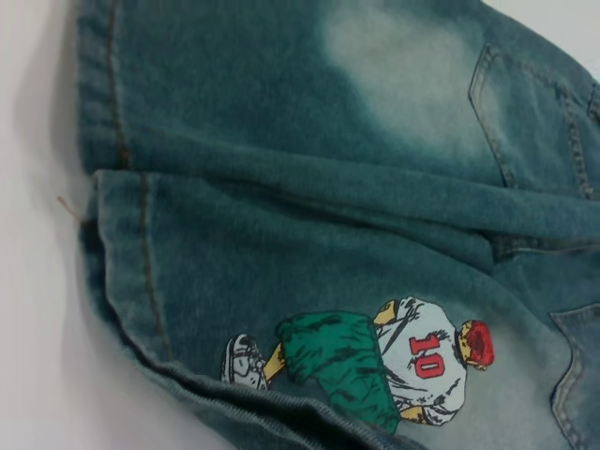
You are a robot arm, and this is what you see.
The camera sees the point at x=195, y=250 at a depth of 0.204 m.
The range from the camera to the point at x=74, y=312 is 0.180 m.
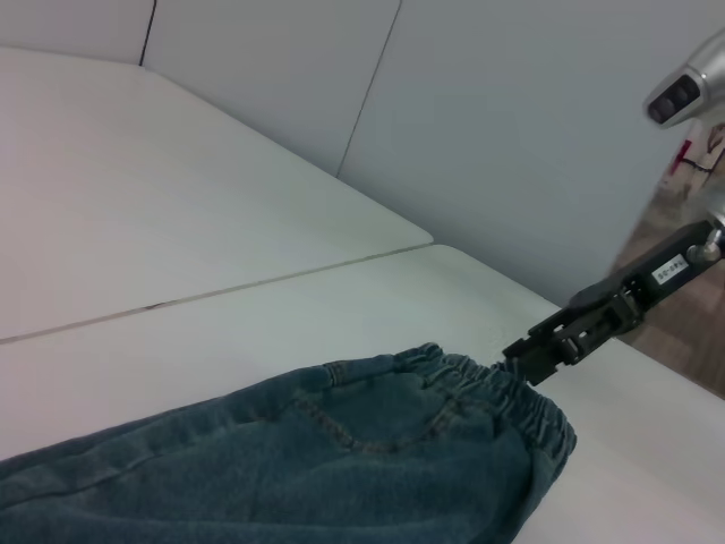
The camera sees the point at x=458, y=257 at a depth of 0.804 m.
The range from the camera to the point at x=256, y=60 is 0.975 m.
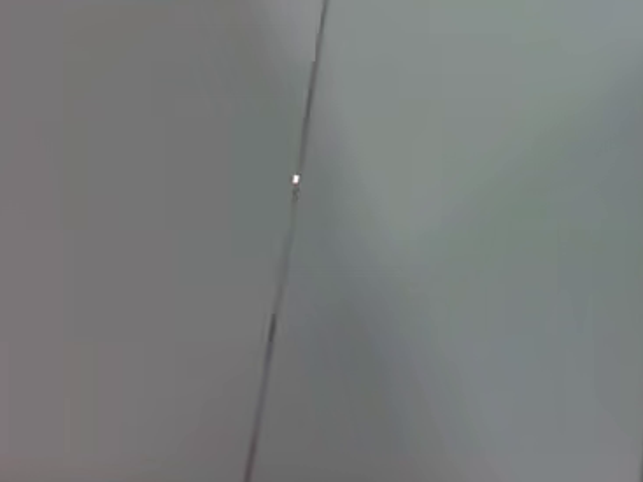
The camera sees the point at x=65, y=169 at a depth of 1.006 m.
The range from the camera to the point at x=428, y=305 is 1.004 m.
